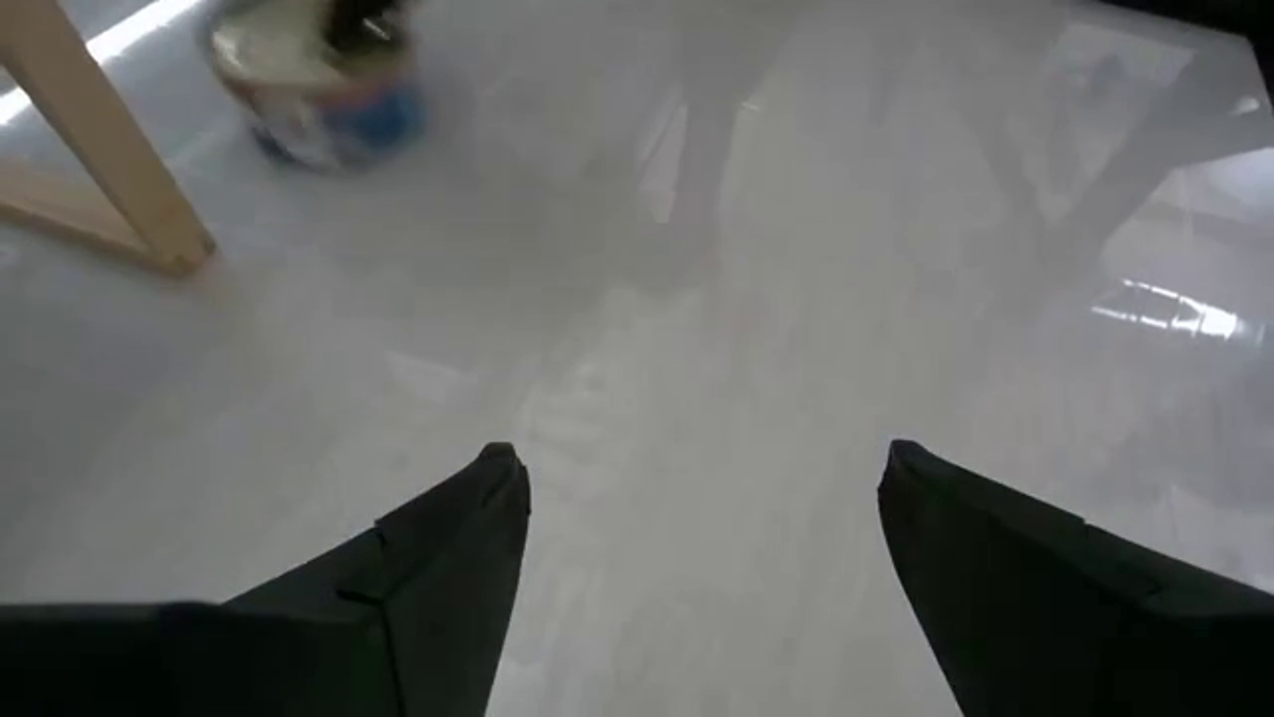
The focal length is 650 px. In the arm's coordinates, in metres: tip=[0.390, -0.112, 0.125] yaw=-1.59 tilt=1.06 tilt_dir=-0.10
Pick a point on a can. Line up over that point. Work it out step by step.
Can: pixel (333, 120)
Spot straight below the gripper: (625, 656)
Offset right in the picture ≈ -0.139 m
Offset up in the picture ≈ 0.208 m
Picture right, in the arm's axes = (cos(yaw), sin(yaw)) = (cos(-1.59), sin(-1.59)) = (-0.019, -1.000)
Picture up, in the arm's axes = (-sin(yaw), cos(yaw)) = (1.000, -0.019)
Move = offset right · picture right + offset up · picture up = -0.139 · (-0.019, -1.000) + 0.208 · (1.000, -0.019) = (0.211, 0.135) m
Target = tip + move = (0.390, -0.112) + (0.211, 0.135) = (0.601, 0.023) m
Distance to move = √(0.211² + 0.135²) = 0.250 m
Lined up before moving (within 0.02 m)? 0.250 ≥ 0.02, so no
